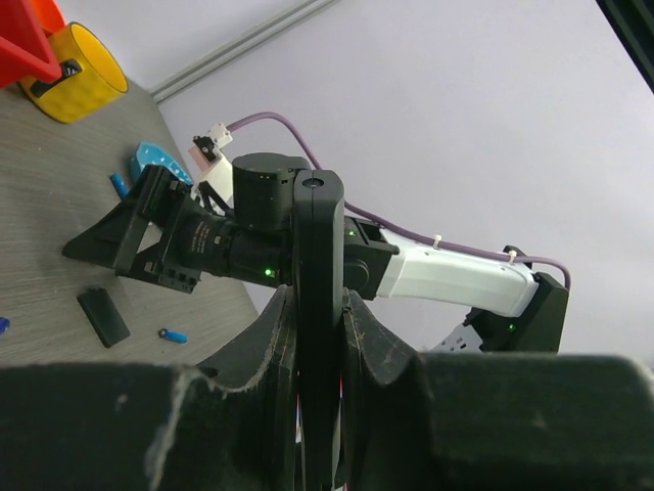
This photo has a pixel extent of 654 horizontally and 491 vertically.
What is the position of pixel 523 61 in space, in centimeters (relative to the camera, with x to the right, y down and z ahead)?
(40.9, -38.8, 83.0)

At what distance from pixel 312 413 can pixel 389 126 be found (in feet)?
2.648

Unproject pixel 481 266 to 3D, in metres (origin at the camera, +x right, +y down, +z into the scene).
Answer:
(0.157, 0.019, 0.408)

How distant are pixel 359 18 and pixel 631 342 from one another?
2.854 ft

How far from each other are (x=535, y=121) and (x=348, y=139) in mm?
387

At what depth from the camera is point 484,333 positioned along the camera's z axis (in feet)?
1.566

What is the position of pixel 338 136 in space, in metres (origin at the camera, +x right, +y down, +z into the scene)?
(0.023, -0.238, 0.861)

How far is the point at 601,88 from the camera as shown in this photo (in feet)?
2.661

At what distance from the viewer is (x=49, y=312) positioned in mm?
335

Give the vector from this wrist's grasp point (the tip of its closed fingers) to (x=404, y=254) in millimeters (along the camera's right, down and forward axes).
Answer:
(75, -12, 228)

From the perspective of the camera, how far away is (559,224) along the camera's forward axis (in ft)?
2.644

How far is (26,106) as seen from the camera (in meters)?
0.439

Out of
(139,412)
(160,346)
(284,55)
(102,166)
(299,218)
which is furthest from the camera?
(284,55)

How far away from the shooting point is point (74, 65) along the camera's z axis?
424 millimetres

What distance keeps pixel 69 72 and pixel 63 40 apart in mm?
41

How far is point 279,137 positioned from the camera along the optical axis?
2.858 feet

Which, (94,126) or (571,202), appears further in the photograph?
(571,202)

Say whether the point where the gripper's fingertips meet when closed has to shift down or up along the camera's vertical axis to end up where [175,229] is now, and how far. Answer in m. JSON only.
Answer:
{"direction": "up", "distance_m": 0.035}

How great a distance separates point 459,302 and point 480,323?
8.9 cm

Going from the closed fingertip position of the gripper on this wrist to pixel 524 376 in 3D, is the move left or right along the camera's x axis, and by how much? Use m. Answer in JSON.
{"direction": "right", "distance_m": 0.020}

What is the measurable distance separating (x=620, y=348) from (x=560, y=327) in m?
0.489

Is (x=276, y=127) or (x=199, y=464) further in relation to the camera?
(x=276, y=127)

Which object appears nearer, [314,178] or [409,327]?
[314,178]

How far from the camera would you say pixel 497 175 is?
82.4 cm

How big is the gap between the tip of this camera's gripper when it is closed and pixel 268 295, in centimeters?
70.8

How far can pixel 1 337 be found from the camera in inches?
11.24

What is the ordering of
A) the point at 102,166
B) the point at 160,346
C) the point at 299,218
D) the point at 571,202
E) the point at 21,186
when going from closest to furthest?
1. the point at 299,218
2. the point at 21,186
3. the point at 160,346
4. the point at 102,166
5. the point at 571,202
